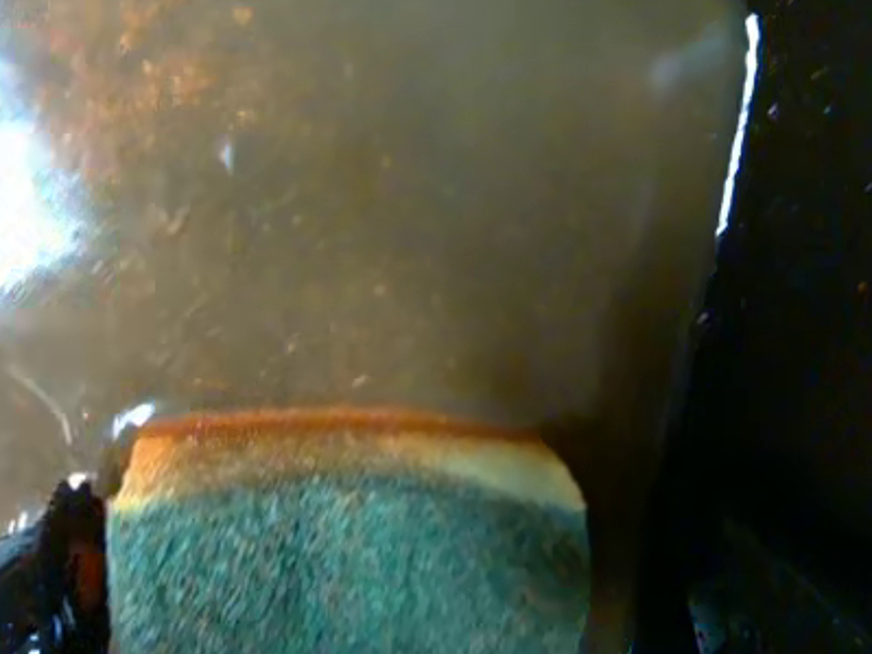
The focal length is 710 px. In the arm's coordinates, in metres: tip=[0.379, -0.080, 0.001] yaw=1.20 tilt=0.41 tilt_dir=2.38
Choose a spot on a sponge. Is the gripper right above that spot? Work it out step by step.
Sponge: pixel (346, 558)
Spot straight below the gripper: (397, 535)
Error right in the image ~ -0.007 m
Error up in the image ~ -0.001 m
Image right, in the arm's axes = (cos(yaw), sin(yaw)) = (cos(1.20), sin(1.20)) = (0.362, 0.932)
Image up, in the arm's axes = (-sin(yaw), cos(yaw)) = (-0.932, 0.362)
Move = error right * image right + error up * image up = -0.007 * (0.362, 0.932) + (-0.001) * (-0.932, 0.362) = (-0.002, -0.007) m
Goal = tip + move = (0.379, -0.080) + (-0.002, -0.007) = (0.377, -0.087) m
Distance to move = sqrt((-0.002)**2 + (-0.007)**2) = 0.007 m
Lined up (within 0.02 m)? 0.007 < 0.02, so yes
